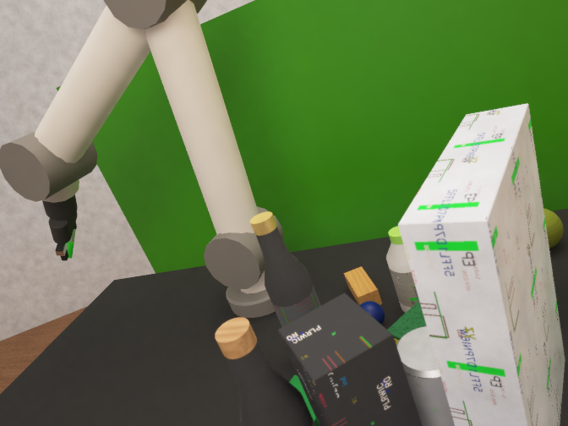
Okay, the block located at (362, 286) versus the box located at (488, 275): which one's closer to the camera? box
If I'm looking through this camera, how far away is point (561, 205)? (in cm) 90.7
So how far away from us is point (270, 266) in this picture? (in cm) 55.8
